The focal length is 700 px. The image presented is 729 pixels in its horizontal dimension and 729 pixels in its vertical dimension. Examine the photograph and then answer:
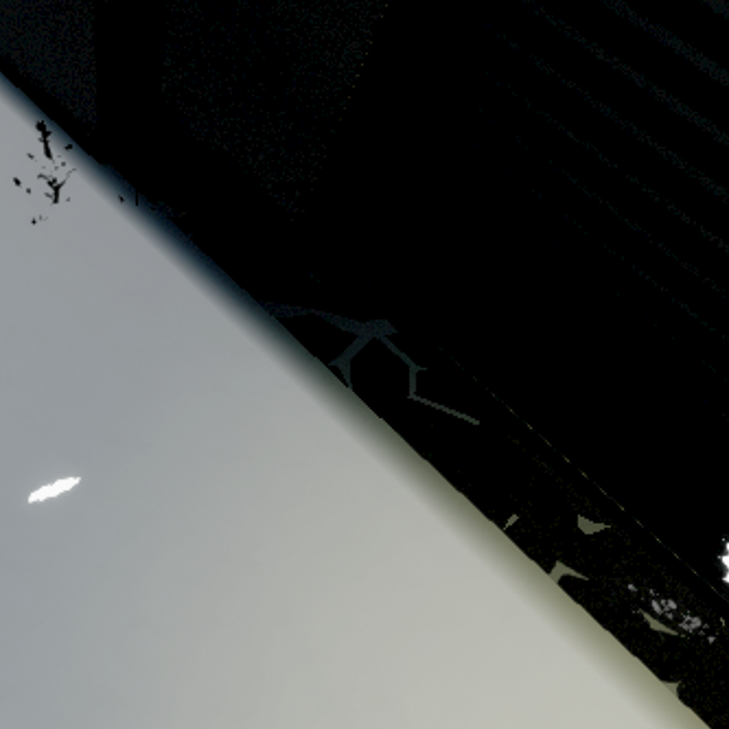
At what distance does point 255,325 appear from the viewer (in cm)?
319

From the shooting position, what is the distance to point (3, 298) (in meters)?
2.86

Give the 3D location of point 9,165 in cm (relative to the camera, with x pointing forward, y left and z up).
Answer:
(312, 175, 97)

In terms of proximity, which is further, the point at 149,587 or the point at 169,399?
the point at 169,399

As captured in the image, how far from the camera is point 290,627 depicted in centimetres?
278

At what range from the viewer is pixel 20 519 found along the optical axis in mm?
2571

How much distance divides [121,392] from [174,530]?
1.98 ft

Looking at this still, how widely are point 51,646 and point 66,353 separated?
1122 mm

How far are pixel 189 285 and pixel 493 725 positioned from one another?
210 cm

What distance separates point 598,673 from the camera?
10.1 feet

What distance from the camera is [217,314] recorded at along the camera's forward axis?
3164 mm

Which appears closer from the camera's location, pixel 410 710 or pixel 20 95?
pixel 410 710

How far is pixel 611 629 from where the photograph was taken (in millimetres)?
3344

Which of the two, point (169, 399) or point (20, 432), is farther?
point (169, 399)

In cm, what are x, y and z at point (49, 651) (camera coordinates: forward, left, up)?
(246, 112, -100)

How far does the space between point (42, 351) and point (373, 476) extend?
4.94 ft

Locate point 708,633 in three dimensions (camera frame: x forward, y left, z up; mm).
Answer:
(3479, -1407, -1107)

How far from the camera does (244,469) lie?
9.62 ft

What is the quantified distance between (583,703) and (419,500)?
2.99 ft

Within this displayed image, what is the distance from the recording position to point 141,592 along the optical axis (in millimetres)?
2632

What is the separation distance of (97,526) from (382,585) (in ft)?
3.72

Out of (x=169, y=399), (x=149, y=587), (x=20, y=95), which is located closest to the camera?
(x=149, y=587)

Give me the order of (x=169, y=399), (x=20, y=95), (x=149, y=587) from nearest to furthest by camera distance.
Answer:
1. (x=149, y=587)
2. (x=169, y=399)
3. (x=20, y=95)
